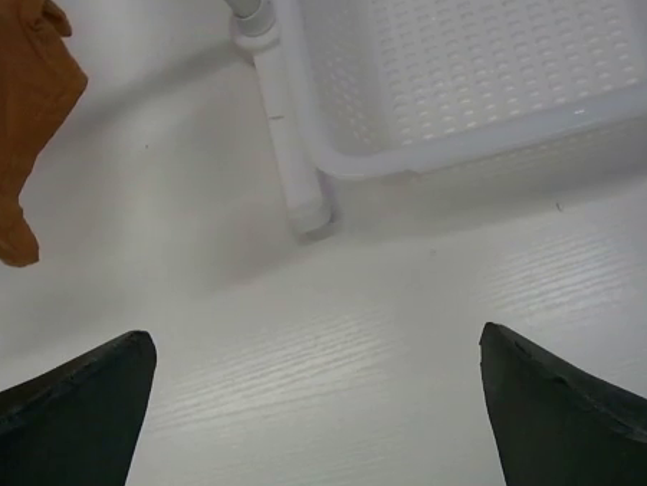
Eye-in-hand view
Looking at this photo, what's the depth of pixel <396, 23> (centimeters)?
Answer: Estimated at 45.2 centimeters.
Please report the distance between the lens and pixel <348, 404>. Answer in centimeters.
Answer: Depth: 39.6 centimeters.
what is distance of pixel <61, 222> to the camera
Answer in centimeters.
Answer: Close to 51.4 centimeters.
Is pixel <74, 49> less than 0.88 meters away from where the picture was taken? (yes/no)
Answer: Yes.
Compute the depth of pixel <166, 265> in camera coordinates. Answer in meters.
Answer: I'd say 0.470 meters.
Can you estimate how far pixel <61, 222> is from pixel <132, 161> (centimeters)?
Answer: Somewhere around 8.7 centimeters.
